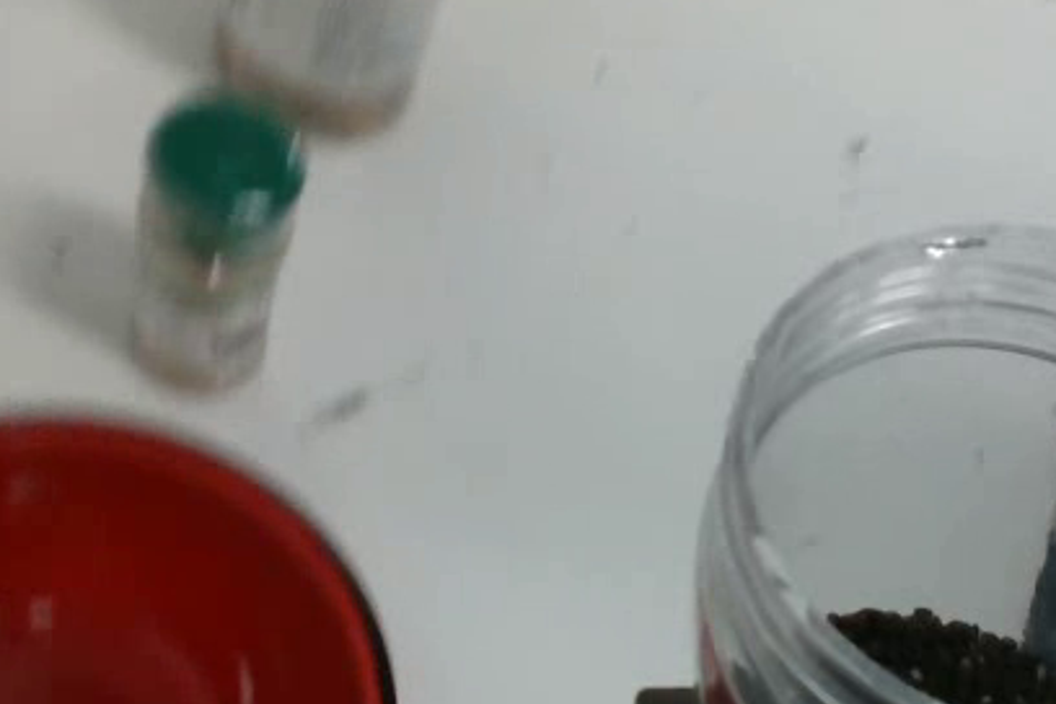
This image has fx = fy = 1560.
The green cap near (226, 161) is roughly 4 cm across.
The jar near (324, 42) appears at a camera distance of 45 cm.
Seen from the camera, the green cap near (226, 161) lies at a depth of 37 cm.
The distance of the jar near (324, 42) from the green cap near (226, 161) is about 9 cm.
